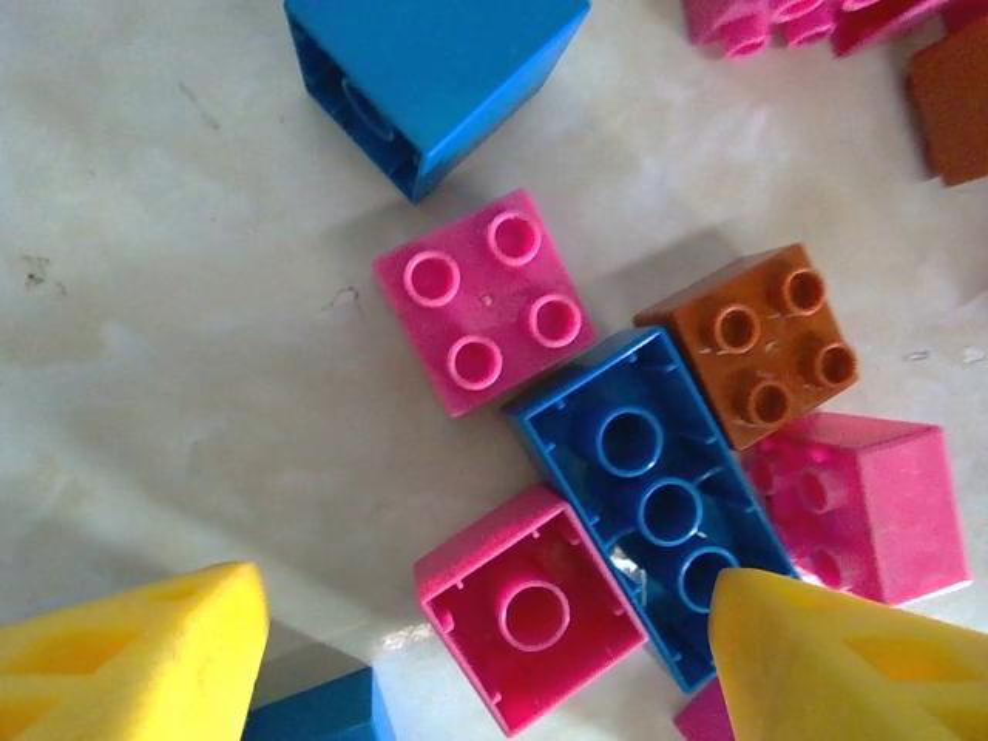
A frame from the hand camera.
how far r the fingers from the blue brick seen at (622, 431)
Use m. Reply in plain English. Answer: It's 0.043 m.
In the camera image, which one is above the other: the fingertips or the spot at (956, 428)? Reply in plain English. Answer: In the camera image, the spot at (956, 428) is above the fingertips.
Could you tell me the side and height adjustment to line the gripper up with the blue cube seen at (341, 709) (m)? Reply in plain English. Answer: Shift it 0.028 m left and 0.037 m down.
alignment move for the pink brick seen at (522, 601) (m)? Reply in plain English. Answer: Shift 0.006 m right and 0.017 m down.
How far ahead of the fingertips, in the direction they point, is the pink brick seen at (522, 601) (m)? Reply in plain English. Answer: About 0.016 m.
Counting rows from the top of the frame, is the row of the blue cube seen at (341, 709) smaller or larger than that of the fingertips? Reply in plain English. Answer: The row number is larger for the blue cube seen at (341, 709).
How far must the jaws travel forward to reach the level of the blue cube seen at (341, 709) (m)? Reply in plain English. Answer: Looks like 0.007 m.
